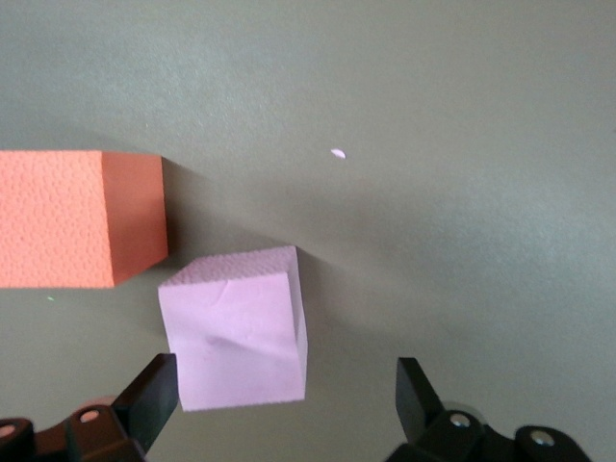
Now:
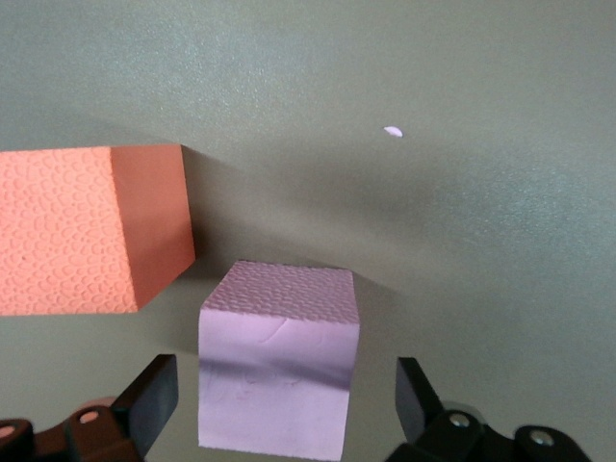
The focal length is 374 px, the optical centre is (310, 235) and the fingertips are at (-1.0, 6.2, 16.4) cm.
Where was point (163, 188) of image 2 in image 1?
[143, 188]
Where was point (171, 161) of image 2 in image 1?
[152, 167]
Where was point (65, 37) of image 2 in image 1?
[70, 63]
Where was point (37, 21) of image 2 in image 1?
[46, 50]
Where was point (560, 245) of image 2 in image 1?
[476, 254]
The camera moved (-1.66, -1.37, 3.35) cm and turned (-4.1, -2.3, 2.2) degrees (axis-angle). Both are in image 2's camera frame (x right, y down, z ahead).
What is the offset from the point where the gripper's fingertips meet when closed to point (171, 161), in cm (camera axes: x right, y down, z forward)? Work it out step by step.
Same point in image 1: (152, 167)
Lens distortion: small, but the parallax is too slight for a reliable depth
Depth by eye ≈ 16.9 cm
Right of the camera = (x − centre x) × depth / focal length = (171 − 310) × 16.9 / 374 = -6.3 cm
Down from the camera = (y − centre y) × depth / focal length = (161 − 235) × 16.9 / 374 = -3.3 cm
From the fingertips = (right, down, depth) − fingertips = (-6.3, -3.3, 16.9) − (-1.0, 6.2, 16.4) = (-5.3, -9.5, 0.5) cm
Would the fingertips close on that exact spot? no
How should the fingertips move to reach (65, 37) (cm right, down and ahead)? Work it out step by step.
Same point in image 1: (70, 63)
Lens distortion: small, but the parallax is too slight for a reliable depth
Depth by eye ≈ 16.9 cm
Right of the camera ≈ -11.2 cm
Down from the camera ≈ -9.1 cm
From the fingertips = (right, down, depth) − fingertips = (-11.2, -9.1, 16.9) − (-1.0, 6.2, 16.4) = (-10.2, -15.3, 0.5) cm
Would the fingertips close on that exact spot? no
